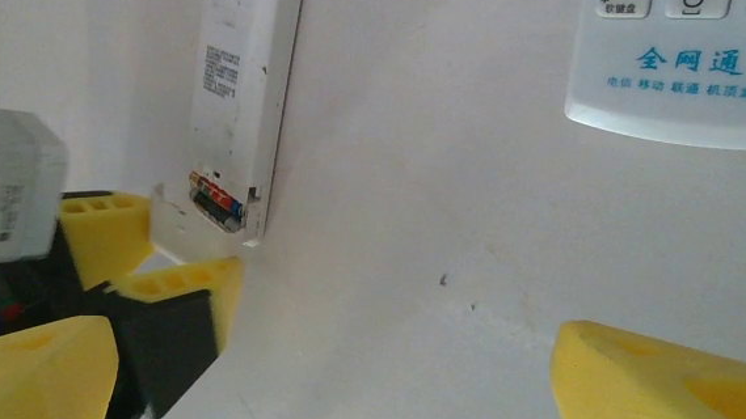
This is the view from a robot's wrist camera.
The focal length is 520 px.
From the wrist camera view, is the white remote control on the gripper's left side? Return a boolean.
False
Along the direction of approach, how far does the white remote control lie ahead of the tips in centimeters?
Estimated 4.0 cm.
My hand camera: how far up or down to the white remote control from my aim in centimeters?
Approximately 3.9 cm up.
